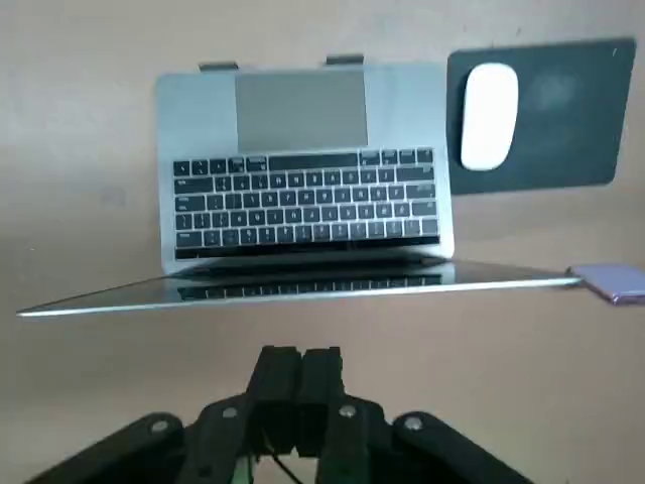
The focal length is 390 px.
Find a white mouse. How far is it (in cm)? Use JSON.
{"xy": [489, 115], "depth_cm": 42.4}
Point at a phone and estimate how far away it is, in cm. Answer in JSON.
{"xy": [615, 283], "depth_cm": 45.3}
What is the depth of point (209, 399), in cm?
56.9
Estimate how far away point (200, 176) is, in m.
0.41
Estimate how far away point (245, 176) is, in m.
0.41
